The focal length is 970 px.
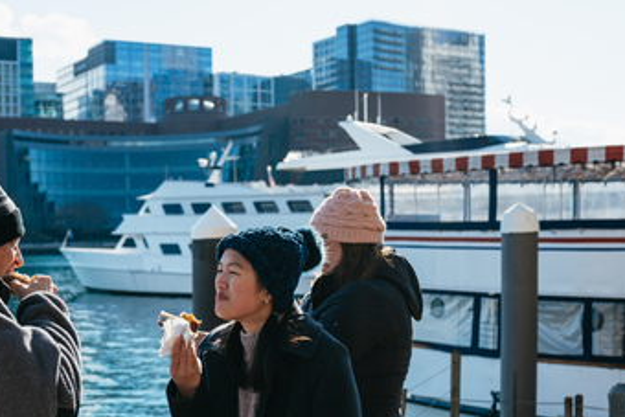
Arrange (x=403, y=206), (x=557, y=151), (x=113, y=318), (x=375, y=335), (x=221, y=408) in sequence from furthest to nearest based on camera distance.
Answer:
(x=113, y=318), (x=403, y=206), (x=557, y=151), (x=375, y=335), (x=221, y=408)

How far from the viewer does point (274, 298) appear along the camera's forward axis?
307 centimetres

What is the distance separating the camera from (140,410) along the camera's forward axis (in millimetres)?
24086

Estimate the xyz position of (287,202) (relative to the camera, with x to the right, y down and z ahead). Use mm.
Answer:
(-1076, -208, 41210)

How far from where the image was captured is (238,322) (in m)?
3.19

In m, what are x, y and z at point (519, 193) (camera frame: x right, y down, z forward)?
(3.02, -0.19, 15.04)

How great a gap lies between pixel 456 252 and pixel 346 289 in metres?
11.4

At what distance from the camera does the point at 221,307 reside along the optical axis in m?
3.08

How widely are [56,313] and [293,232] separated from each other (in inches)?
42.6

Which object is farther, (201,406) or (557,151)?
(557,151)

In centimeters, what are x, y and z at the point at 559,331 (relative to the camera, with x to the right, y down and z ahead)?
(341, 174, 1403)

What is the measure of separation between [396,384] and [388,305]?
314 mm

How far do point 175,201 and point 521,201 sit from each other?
105 ft

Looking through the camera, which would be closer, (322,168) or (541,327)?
(541,327)

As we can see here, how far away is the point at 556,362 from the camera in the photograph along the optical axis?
14.0 meters

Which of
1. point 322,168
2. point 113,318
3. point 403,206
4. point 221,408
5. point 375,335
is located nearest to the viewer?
point 221,408

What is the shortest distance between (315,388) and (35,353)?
3.12 feet

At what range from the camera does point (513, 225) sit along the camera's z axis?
12026 millimetres

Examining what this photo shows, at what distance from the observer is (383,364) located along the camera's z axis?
381cm

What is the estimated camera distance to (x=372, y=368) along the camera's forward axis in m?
3.79

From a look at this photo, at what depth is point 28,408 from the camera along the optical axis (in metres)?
2.32

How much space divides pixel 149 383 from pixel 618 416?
59.4ft

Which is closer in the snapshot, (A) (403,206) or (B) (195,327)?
(B) (195,327)
